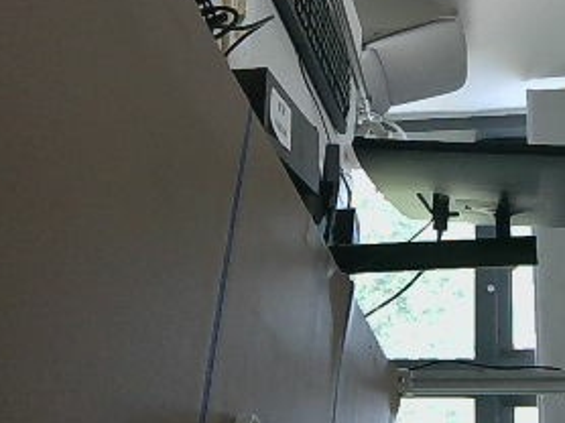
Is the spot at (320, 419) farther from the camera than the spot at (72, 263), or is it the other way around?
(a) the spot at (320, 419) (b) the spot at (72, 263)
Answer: a
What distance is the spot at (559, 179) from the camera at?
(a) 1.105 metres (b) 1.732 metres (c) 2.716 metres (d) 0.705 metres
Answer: a
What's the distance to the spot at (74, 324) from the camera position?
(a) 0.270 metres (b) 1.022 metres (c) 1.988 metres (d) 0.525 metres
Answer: d
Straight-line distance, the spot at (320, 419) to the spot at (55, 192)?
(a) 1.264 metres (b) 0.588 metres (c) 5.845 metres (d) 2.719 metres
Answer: b
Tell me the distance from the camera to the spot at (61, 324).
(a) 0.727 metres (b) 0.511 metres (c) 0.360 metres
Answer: b
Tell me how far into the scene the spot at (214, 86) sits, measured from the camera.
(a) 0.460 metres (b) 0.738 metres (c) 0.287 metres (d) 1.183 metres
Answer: b
